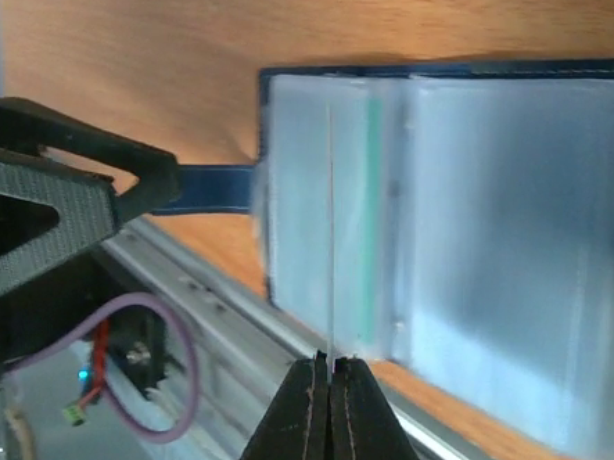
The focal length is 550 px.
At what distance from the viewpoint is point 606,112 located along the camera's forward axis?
116mm

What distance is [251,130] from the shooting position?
0.777 ft

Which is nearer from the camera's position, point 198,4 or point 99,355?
point 198,4

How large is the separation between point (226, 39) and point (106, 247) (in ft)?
0.660

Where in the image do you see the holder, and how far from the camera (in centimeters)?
(496,268), 14.5 centimeters

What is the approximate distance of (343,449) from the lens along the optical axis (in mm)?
67

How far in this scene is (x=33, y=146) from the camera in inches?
7.74

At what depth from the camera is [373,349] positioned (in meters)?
0.189

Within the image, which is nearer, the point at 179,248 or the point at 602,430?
the point at 602,430

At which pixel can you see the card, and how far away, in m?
[331,268], 0.194 m

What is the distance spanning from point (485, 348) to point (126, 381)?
28.3 centimetres

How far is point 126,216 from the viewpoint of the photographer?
19.7 centimetres

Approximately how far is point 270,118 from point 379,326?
88mm

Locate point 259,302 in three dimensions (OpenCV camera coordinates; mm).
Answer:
(-24, 38, 290)

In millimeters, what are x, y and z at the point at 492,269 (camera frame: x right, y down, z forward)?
(50, 11, 146)

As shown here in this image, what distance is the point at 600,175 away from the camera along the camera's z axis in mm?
119

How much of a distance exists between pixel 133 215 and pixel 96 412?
0.329 metres

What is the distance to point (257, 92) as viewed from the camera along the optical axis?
229 millimetres

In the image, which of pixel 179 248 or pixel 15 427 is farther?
pixel 15 427
